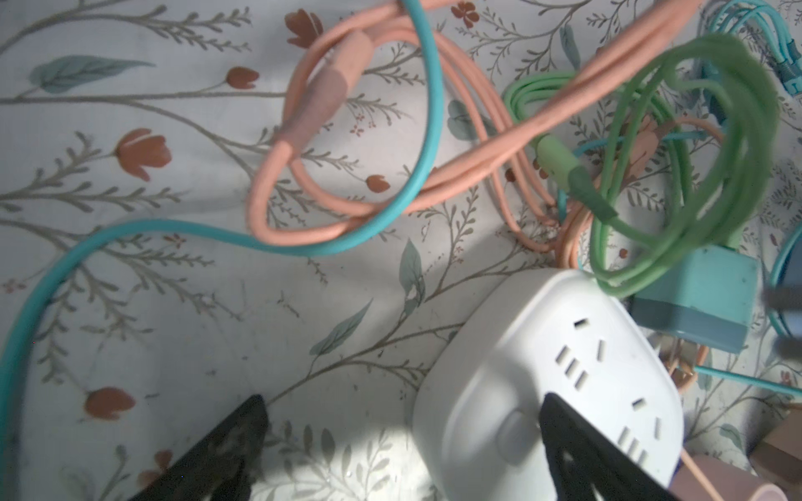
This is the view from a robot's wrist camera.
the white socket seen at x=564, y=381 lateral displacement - right: 6 cm
